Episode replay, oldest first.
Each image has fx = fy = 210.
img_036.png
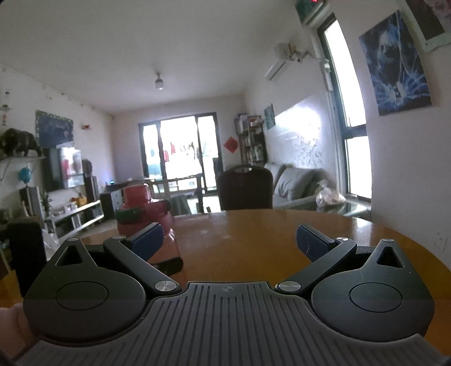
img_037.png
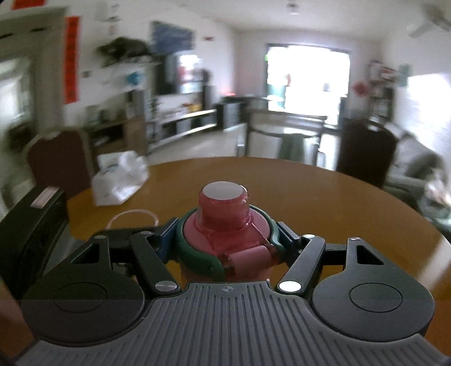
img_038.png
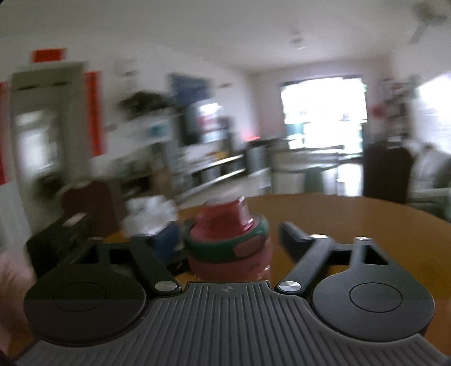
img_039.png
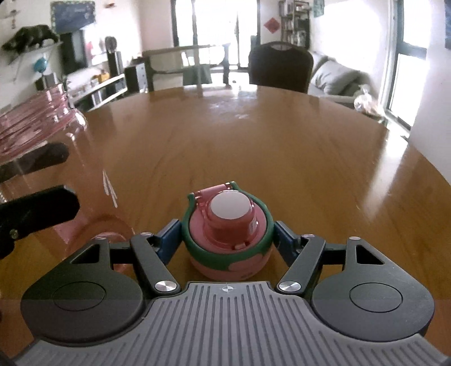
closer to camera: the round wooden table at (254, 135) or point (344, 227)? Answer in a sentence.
In the comparison between the round wooden table at (254, 135) and point (344, 227), the closer to the camera is point (344, 227).
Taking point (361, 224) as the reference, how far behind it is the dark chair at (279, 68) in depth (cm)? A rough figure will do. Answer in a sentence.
Depth-wise, the dark chair at (279, 68) exceeds point (361, 224) by 104 centimeters.
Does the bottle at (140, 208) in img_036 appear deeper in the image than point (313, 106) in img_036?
Nope.
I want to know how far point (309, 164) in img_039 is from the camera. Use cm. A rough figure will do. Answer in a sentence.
Point (309, 164) in img_039 has a depth from the camera of 26 centimeters.
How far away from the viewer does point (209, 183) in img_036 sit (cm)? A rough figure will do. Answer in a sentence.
The distance from the camera to point (209, 183) in img_036 is 567 centimeters.
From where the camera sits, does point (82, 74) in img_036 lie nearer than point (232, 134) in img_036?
Yep.
